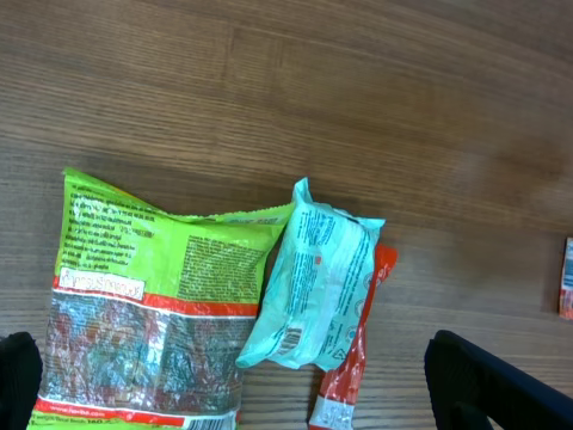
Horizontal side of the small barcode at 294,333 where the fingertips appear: left
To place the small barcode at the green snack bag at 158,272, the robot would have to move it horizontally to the left in the image.
